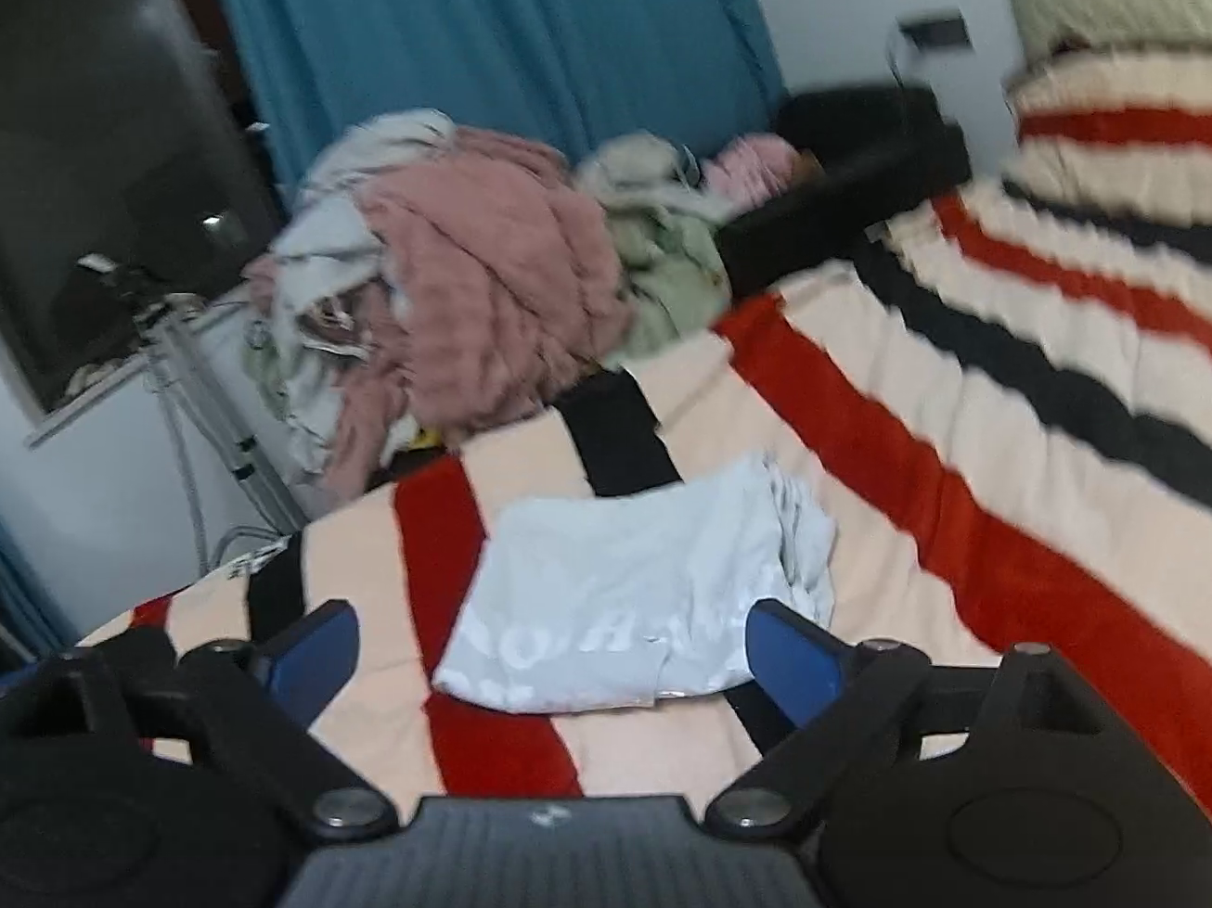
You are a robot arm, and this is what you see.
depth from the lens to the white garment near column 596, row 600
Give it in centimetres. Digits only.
49.8
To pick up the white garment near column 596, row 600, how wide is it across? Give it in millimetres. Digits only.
279
